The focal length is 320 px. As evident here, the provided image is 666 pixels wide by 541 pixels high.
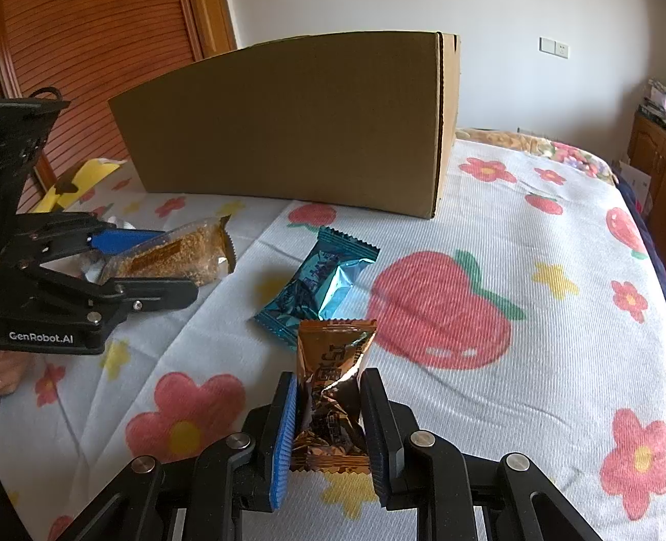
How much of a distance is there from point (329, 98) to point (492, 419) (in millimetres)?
185

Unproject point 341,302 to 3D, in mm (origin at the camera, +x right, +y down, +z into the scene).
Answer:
(4, 16, 159)

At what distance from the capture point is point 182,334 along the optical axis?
15.4 cm

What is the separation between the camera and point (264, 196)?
0.816 feet

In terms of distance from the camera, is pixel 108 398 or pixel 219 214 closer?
pixel 108 398

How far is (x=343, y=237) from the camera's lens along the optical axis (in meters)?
0.17

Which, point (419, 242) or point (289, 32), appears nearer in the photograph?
point (419, 242)

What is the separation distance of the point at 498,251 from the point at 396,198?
0.244 feet

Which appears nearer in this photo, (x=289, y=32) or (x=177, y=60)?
(x=177, y=60)

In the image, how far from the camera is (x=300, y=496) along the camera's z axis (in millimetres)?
92

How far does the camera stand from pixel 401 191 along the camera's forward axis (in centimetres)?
19.8

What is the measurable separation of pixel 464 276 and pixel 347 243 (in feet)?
0.22

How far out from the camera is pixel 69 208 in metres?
0.33

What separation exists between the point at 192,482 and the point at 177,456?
6.7 cm

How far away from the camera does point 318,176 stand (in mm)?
215

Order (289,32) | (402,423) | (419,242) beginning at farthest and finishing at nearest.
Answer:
1. (289,32)
2. (419,242)
3. (402,423)

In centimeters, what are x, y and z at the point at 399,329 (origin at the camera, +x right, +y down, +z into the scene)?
(3.1, 2.7, 14.4)

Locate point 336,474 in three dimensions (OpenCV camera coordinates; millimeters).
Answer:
(1, 74, 98)

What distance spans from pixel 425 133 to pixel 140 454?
0.22m

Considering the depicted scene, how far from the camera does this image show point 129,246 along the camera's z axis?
0.618 feet

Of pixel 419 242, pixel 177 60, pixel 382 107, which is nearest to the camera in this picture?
pixel 382 107

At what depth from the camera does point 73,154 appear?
590 millimetres

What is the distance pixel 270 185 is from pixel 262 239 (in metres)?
0.05
